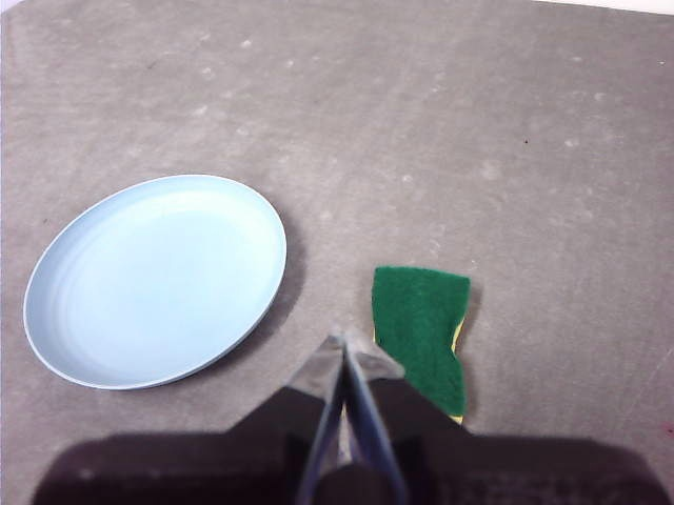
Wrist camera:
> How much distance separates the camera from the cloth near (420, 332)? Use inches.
11.9 inches.
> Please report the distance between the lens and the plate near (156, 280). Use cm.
37.9 centimeters.
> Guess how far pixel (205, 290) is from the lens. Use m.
0.369 meters.
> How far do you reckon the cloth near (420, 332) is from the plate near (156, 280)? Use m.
0.214 meters.
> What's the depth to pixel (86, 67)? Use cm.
60.0 centimeters.
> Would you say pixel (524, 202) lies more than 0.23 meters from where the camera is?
Yes.
